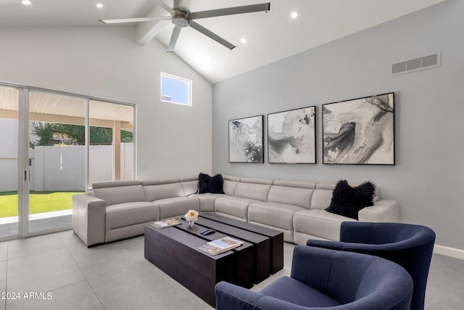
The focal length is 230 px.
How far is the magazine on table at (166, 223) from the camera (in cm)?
299.6
